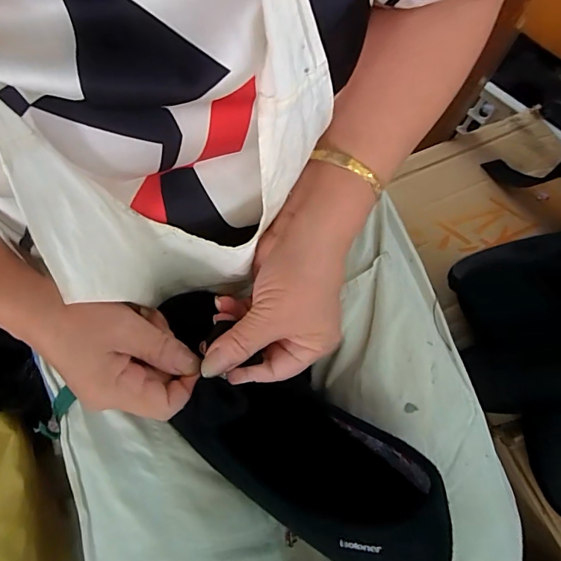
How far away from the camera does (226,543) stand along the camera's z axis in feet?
1.011

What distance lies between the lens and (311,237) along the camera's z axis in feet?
0.909

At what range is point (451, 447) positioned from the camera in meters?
0.327

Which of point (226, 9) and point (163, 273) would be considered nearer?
point (226, 9)

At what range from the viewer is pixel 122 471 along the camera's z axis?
1.031ft

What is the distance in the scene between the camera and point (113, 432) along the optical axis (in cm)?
32.4

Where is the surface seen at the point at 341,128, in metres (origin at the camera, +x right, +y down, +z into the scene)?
(0.038, -0.096, 0.279)

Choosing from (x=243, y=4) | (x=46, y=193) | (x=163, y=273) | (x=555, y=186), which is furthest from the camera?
(x=555, y=186)

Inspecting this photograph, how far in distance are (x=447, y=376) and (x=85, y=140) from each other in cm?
30.6

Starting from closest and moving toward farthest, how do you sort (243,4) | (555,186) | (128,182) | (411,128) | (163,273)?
(243,4) < (128,182) < (411,128) < (163,273) < (555,186)

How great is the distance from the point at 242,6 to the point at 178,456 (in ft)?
0.944

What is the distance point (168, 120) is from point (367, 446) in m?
0.260

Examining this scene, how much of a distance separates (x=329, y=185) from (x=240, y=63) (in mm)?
119

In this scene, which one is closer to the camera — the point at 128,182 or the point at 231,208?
the point at 128,182

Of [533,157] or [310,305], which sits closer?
[310,305]

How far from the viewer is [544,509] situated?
48.5 cm

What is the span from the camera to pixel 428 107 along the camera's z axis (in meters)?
0.285

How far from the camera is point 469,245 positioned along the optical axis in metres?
0.571

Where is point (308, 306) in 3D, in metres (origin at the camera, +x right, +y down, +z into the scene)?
(0.017, 0.016, 0.276)

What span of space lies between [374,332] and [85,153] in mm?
244

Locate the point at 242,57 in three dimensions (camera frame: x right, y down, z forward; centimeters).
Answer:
(-1.6, -8.9, 17.4)

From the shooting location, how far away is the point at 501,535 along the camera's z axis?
0.321 m

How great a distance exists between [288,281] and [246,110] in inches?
4.18
